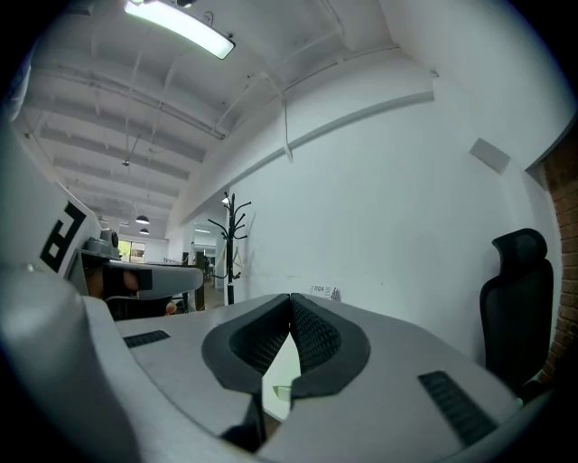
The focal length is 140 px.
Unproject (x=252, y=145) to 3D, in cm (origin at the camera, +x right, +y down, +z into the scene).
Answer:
(-46.0, -101.2, 151.1)

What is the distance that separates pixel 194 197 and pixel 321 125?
3080 mm

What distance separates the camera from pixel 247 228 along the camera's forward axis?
134.2 centimetres

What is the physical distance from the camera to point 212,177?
2185mm

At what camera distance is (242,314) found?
0.252 feet

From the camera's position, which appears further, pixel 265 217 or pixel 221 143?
pixel 221 143

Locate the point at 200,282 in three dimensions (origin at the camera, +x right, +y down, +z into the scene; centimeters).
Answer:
(-10.1, 6.2, 13.2)

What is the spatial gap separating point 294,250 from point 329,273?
290 mm

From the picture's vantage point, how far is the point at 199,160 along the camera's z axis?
116.74 inches

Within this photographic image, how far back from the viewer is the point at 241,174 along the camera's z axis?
153.0 cm

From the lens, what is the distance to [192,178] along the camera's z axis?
3396 millimetres

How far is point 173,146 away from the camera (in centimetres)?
239.2

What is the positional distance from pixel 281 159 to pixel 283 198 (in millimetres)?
412

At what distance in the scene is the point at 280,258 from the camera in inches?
40.16

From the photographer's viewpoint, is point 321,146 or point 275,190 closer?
point 321,146

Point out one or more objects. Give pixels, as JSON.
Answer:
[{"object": "green folder", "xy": [277, 379]}]

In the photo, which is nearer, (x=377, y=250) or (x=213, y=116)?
(x=377, y=250)

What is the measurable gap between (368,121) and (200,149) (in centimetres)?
374.1
